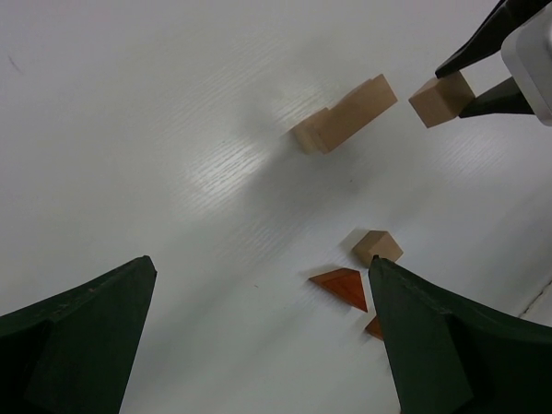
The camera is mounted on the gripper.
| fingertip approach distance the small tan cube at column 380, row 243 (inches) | 5.0 |
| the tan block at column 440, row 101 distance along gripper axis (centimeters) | 15.9 |
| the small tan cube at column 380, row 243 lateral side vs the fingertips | right |
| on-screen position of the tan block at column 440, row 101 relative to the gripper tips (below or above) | above |
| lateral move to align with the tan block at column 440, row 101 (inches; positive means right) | 5.2 |
